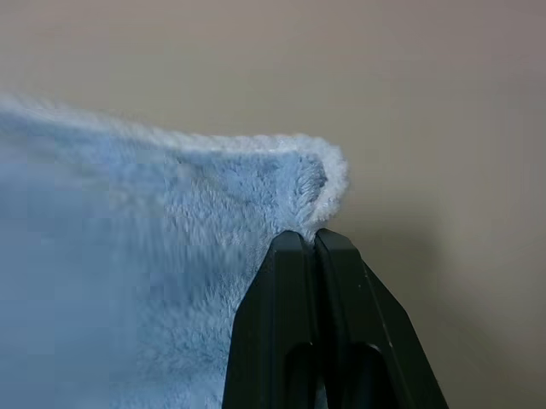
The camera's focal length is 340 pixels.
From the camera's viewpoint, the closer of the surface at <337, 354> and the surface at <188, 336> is the surface at <337, 354>.
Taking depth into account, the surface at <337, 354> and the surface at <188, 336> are 1.9 inches apart.
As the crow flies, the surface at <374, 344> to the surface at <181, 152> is 3.1 inches.
